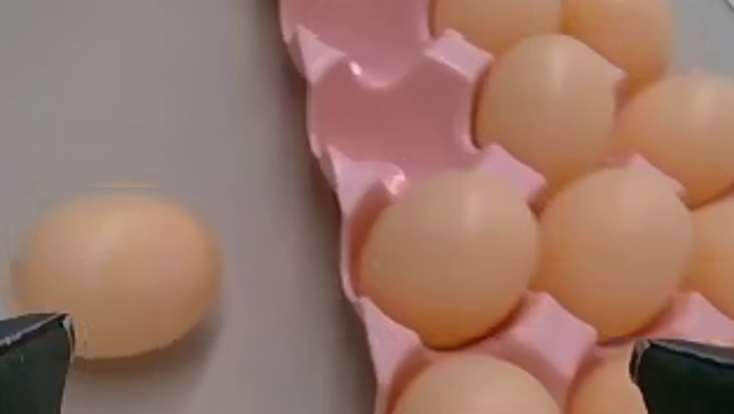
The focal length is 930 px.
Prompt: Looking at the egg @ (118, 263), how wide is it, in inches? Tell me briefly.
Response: To grasp the egg @ (118, 263), the gripper must open about 1.9 in.

